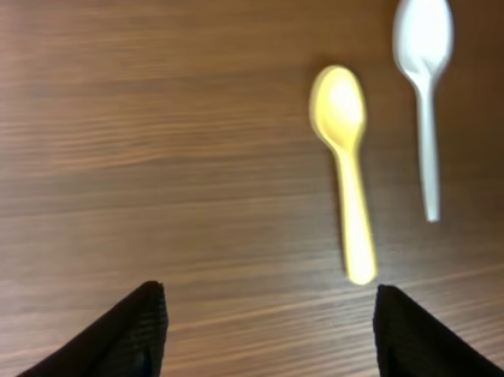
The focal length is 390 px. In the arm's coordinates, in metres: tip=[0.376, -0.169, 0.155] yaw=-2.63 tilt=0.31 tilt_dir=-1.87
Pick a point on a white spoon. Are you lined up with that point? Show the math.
White spoon: pixel (424, 16)
Where the gripper would land: (211, 160)
Offset right in the picture ≈ 0.133 m
Offset up in the picture ≈ 0.092 m
Picture right, in the arm's axes = (cos(yaw), sin(yaw)) = (cos(-2.63), sin(-2.63)) = (-0.872, -0.490)
Picture up, in the arm's axes = (-sin(yaw), cos(yaw)) = (0.490, -0.872)
Move = offset right × picture right + offset up × picture up = 0.133 × (-0.872, -0.490) + 0.092 × (0.490, -0.872) = (-0.071, -0.145) m
Goal = tip + move = (0.376, -0.169) + (-0.071, -0.145) = (0.305, -0.314) m
Distance to move = √((-0.071)² + (-0.145)²) = 0.161 m
Lined up (within 0.02 m)? 0.161 ≥ 0.02, so no
